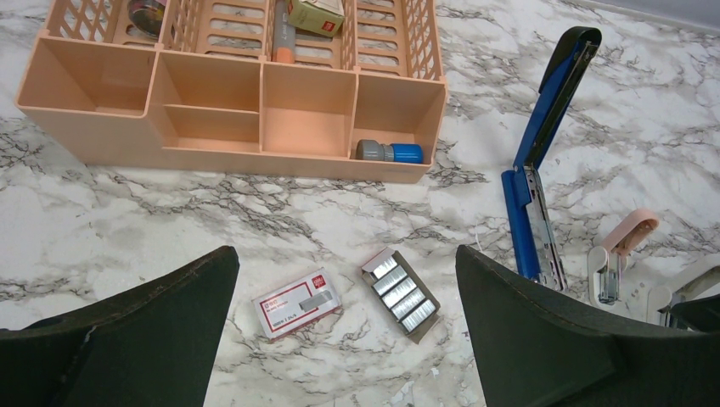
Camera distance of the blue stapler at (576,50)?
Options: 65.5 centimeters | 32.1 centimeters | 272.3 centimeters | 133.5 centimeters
32.1 centimeters
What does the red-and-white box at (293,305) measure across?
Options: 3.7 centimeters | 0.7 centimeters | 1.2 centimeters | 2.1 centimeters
3.7 centimeters
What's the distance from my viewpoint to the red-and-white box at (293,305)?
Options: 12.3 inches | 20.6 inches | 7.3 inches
12.3 inches
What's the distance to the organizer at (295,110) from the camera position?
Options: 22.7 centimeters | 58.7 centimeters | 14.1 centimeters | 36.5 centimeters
36.5 centimeters
